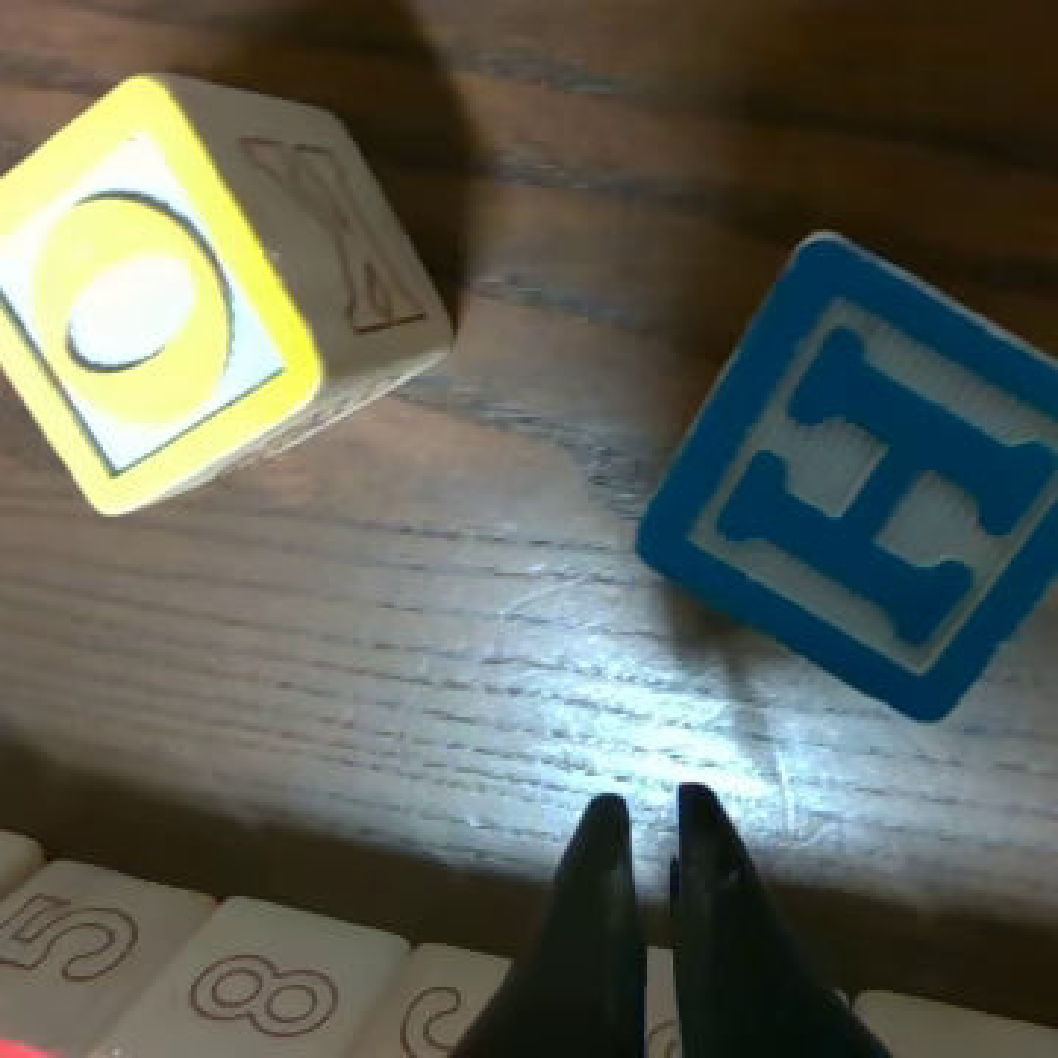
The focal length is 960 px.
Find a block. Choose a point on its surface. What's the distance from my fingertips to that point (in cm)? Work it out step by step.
Where the fingertips would meet: at (623, 874), depth ≈ 9.5 cm
Block: at (186, 274), depth ≈ 8.1 cm
Forward = object depth - fingertip depth = 8.1 - 9.5 = -1.4 cm
Right of the fingertips ≈ -3.7 cm
Down from the fingertips ≈ -5.6 cm
Straight-line distance = √(forward² + right² + down²) = √((-1.4)² + (-3.7)² + (-5.6)²) = 6.9 cm
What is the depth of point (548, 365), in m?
0.108
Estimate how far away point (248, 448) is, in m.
0.089
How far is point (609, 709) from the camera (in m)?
0.119
